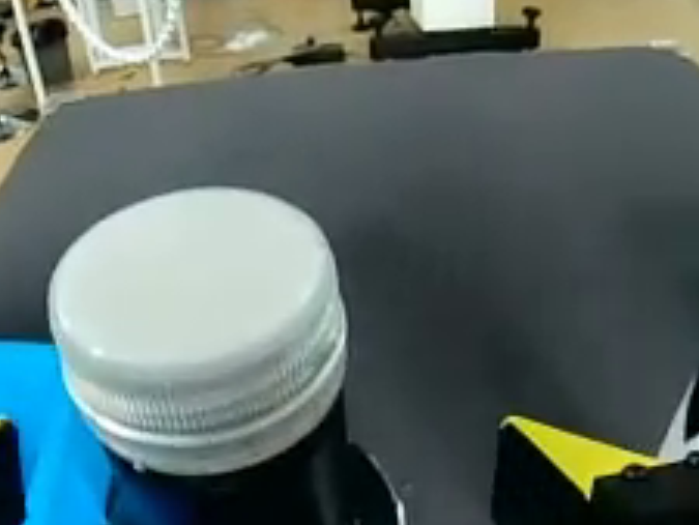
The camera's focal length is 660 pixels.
Would a ruler show the cap at (194,305) as wider than 20 mm? Answer in JSON. -> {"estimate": true}
What depth would a depth sensor at the camera report for the cap at (194,305), in millimeters? Answer in JSON. -> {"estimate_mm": 80}
